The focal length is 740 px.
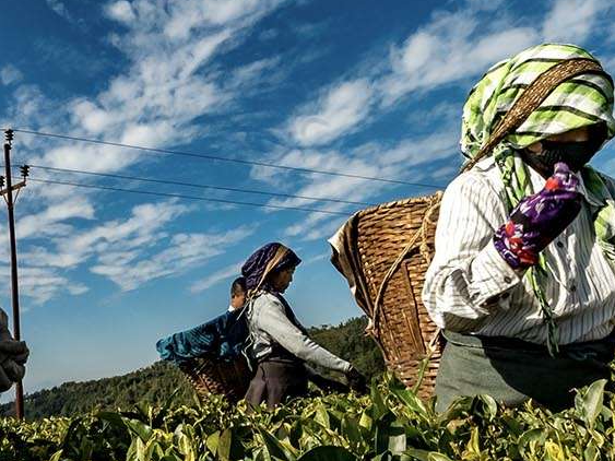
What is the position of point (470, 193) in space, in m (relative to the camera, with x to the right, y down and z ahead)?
(0.56, -0.13, 2.90)

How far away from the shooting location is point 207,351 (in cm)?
761

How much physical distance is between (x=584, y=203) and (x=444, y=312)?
0.67 m

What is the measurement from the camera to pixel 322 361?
7008 millimetres

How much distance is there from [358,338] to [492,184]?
30.5 metres

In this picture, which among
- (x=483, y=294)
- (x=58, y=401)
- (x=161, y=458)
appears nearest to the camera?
(x=161, y=458)

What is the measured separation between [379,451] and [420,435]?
131mm

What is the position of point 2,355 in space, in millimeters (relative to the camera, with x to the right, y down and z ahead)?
(-794, 329, 1813)

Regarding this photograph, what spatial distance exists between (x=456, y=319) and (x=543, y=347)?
343mm

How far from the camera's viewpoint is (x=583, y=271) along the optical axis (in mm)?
2914

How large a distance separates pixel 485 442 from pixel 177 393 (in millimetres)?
1656

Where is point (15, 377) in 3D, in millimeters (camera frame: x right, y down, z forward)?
(-771, 392, 1847)

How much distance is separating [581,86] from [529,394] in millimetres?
1072

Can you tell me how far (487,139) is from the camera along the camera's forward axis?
122 inches

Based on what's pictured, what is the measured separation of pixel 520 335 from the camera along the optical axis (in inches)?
113

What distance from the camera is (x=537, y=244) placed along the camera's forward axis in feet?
8.18

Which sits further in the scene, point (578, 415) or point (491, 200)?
point (491, 200)

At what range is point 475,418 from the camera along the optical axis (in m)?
1.85

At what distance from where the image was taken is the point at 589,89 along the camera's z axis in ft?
9.29

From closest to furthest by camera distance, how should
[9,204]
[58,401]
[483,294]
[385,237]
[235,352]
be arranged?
[483,294] → [385,237] → [235,352] → [9,204] → [58,401]

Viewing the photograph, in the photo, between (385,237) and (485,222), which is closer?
(485,222)

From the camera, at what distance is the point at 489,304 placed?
8.66ft

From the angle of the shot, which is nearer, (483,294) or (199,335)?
(483,294)
